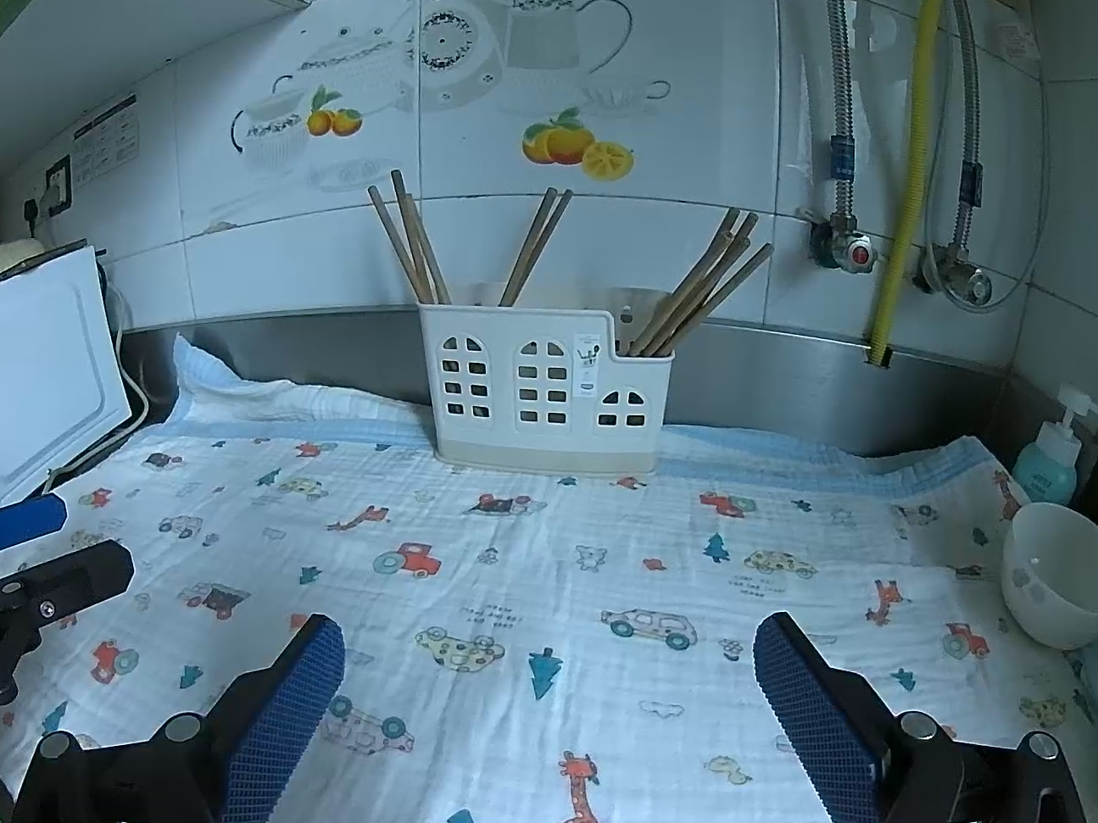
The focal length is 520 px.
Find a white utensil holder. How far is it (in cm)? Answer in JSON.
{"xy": [530, 389], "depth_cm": 39.3}
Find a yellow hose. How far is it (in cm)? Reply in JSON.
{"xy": [907, 243], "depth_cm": 36.1}
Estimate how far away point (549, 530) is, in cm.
36.7
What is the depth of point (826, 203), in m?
0.381
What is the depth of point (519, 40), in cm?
34.6
